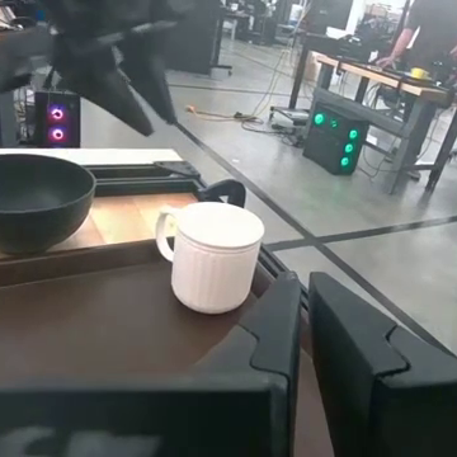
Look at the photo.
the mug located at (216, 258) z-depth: 38.6 cm.
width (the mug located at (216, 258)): 9.0 cm.
